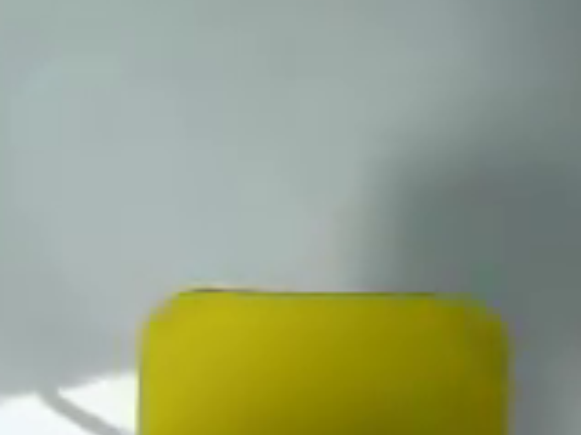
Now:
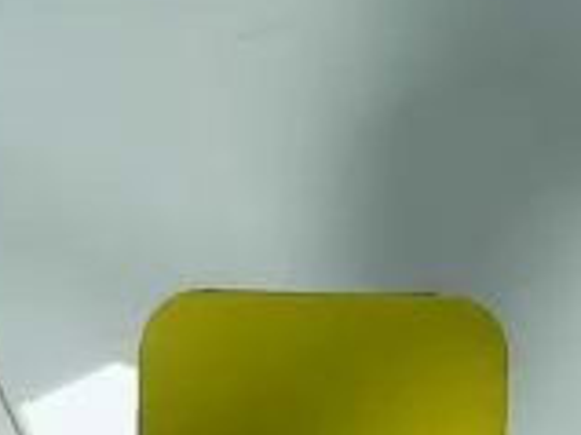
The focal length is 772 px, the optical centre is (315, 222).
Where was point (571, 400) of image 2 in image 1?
out of view
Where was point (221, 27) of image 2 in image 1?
out of view
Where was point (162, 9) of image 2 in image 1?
out of view
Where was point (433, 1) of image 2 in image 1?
[151, 13]
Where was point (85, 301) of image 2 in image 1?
out of view
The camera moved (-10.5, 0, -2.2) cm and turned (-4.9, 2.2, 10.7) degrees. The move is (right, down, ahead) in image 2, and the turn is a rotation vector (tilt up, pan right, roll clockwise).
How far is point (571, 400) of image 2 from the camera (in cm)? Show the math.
In image 1: out of view, so can't triangulate
Depth ≈ 23.6 cm
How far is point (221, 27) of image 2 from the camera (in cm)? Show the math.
In image 1: out of view, so can't triangulate
Depth ≈ 23.2 cm
